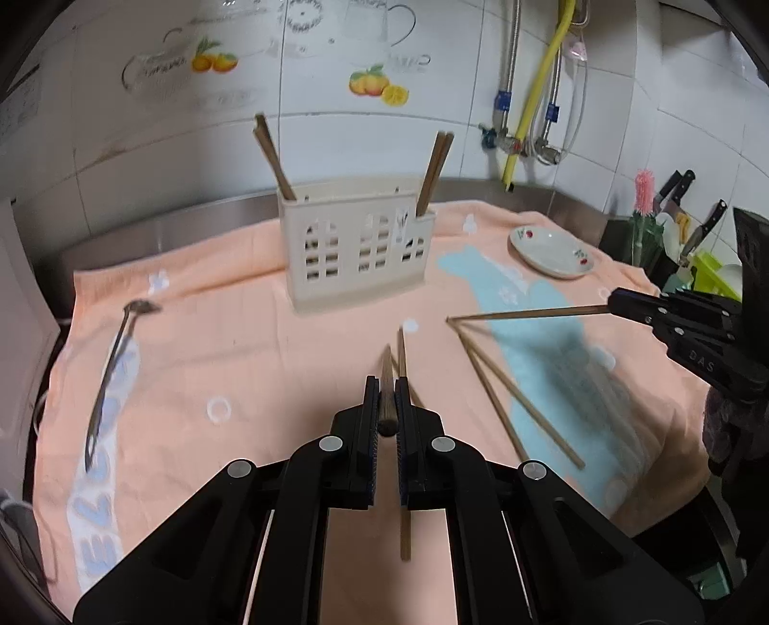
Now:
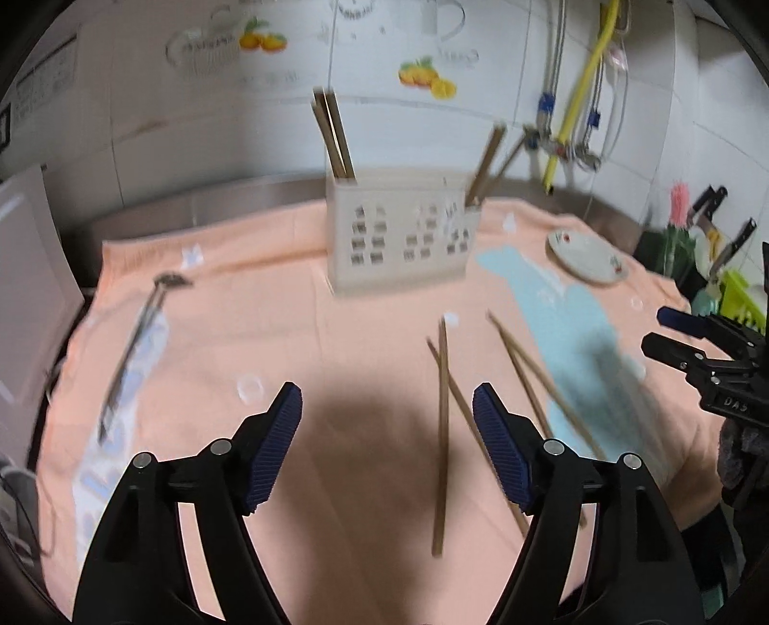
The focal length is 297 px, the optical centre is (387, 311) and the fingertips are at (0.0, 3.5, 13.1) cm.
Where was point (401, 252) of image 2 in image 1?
[355, 264]
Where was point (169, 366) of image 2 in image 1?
[143, 391]
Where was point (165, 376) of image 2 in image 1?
[140, 402]
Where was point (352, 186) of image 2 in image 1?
[300, 203]
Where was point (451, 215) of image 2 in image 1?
[403, 224]
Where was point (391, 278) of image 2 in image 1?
[350, 290]
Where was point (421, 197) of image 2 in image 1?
[372, 209]
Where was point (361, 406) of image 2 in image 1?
[323, 418]
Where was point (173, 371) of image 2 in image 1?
[147, 397]
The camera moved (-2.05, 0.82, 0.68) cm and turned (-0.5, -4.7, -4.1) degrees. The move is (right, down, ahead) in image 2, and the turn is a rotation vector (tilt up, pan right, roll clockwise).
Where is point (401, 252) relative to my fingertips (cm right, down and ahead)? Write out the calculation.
Same point in image 1: (355, 264)
Lens distortion: small
With the camera's turn undone = (355, 264) rotated by (0.5, 4.7, 4.1) degrees = (383, 260)
Disparity in x = 383 − 401 = -18 px
Pixels from centre = 383 − 387 = -4 px
Depth = (focal length × move right − pixels from centre × move ahead) / disparity = (297 × (-2.05) − (-4) × 0.68) / (-18) = (-608.85 − (-2.72)) / (-18) = -606.13 / (-18) = 33.7 cm
Right of the camera = (x − centre x) × depth / focal length = (401 − 387) × 33.7 / 297 = 1.6 cm
Down from the camera = (y − centre y) × depth / focal length = (252 − 311) × 33.7 / 297 = -6.7 cm
Offset = (right, down, depth) − fingertips = (1.6, -6.7, 33.7) − (0.0, 3.5, 13.1) = (1.6, -10.2, 20.6) cm
Between the fingers? no
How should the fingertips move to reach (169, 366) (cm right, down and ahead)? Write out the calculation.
Same point in image 1: (143, 391)
Lens distortion: too large to triangulate
Estimated depth ≈ 23.2 cm
Right of the camera ≈ -21.6 cm
Down from the camera ≈ 5.5 cm
Offset = (right, down, depth) − fingertips = (-21.6, 5.5, 23.2) − (0.0, 3.5, 13.1) = (-21.6, 2.0, 10.1) cm
Between the fingers? no
